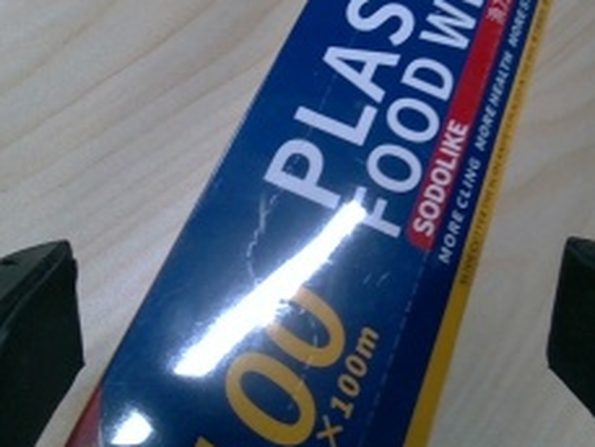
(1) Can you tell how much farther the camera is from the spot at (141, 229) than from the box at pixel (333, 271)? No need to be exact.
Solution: 5cm farther.
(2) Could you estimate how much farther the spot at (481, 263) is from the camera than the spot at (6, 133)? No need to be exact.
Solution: Roughly 2cm farther from the camera.
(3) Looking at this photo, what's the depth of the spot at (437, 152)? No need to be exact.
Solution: Maybe 11cm.
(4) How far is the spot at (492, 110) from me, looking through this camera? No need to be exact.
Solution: 11cm, roughly.
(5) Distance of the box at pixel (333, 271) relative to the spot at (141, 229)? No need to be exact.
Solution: It comes to 7cm.
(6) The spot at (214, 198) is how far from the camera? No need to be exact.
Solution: The camera is 9cm from the spot at (214, 198).
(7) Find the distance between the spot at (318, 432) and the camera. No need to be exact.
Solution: Maybe 8cm.
